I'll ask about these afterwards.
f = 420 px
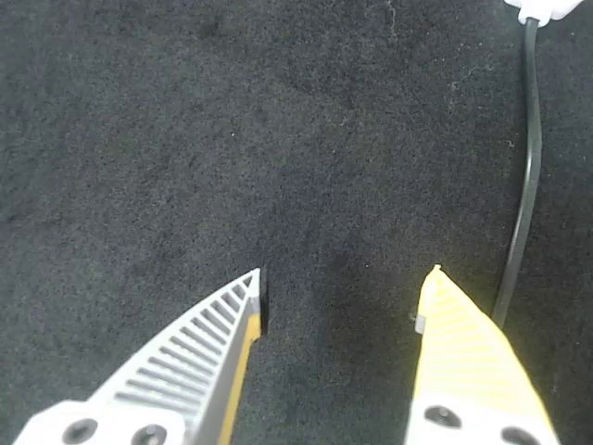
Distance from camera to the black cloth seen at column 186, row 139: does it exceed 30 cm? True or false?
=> False
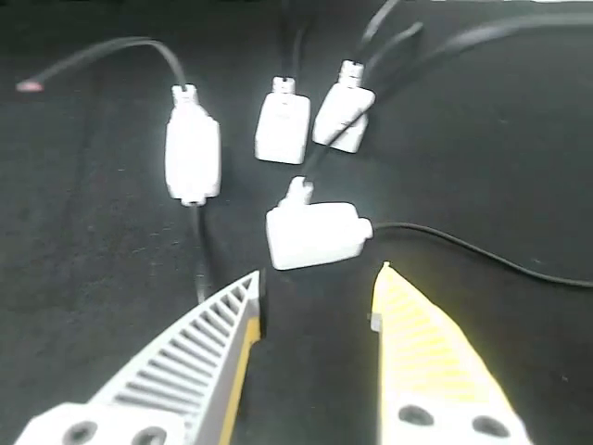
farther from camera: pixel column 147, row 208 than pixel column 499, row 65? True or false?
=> False
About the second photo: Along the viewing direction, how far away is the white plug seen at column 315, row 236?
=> About 22.1 cm
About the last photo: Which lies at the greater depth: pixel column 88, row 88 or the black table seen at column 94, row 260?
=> Pixel column 88, row 88
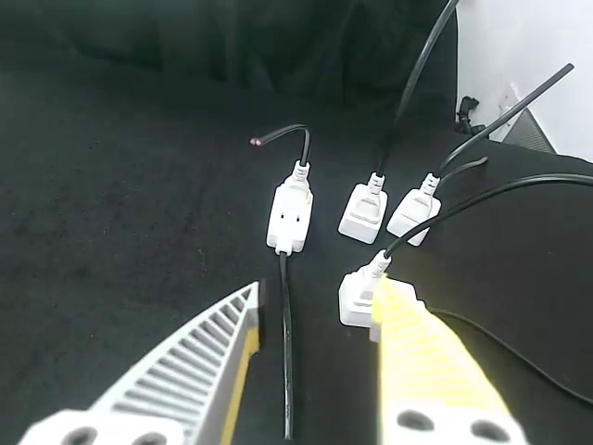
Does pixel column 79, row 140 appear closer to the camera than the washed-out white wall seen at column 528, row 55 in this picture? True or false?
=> True
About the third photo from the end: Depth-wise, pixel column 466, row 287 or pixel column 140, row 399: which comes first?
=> Pixel column 140, row 399
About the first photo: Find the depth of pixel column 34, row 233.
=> About 16.7 cm
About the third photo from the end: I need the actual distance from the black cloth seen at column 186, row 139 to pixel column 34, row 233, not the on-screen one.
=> About 7.0 cm
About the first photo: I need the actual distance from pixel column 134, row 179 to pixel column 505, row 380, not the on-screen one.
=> About 14.3 cm
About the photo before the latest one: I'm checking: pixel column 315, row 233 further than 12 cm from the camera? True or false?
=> True
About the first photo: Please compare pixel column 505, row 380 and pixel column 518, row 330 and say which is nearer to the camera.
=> Pixel column 505, row 380
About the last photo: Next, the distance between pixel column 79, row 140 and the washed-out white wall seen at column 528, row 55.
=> About 102.8 cm
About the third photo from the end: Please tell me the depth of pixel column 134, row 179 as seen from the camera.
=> About 16.9 cm
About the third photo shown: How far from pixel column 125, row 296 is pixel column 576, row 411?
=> About 28.6 cm
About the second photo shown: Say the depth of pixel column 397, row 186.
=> About 26.9 cm
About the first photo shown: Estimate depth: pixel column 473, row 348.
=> About 9.0 cm
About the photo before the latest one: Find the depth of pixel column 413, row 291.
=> About 11.4 cm
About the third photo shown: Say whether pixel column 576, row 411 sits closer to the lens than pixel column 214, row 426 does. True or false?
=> False
